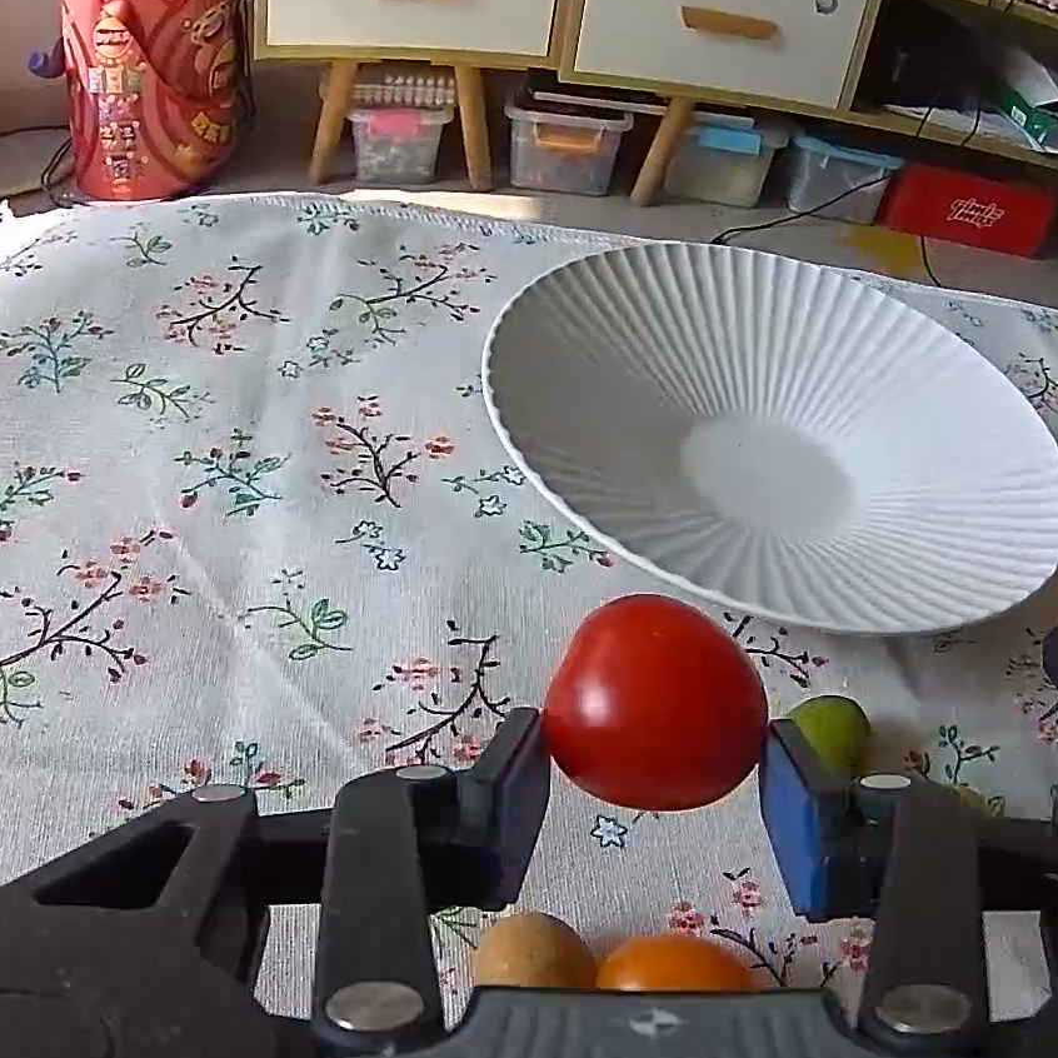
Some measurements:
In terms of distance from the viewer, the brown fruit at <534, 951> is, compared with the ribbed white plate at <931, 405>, closer.
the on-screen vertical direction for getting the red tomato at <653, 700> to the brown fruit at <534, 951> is down
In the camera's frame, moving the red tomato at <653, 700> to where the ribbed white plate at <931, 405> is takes 11 centimeters right, 7 centimeters up and 22 centimeters forward.
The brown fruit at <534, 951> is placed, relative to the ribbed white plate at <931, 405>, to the left in this shot.
